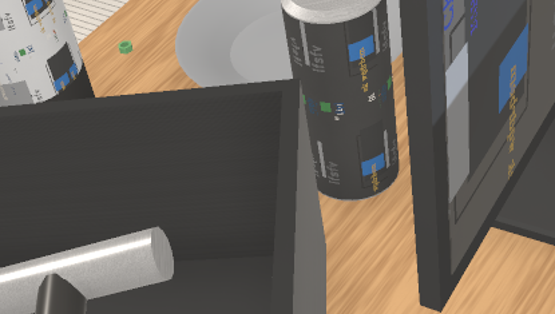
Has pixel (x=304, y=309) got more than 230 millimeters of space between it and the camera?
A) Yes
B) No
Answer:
A
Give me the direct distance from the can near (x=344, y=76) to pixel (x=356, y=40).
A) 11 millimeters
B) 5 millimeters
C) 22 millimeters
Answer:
C
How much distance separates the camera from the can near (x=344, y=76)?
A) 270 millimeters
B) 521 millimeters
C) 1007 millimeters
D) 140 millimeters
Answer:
B
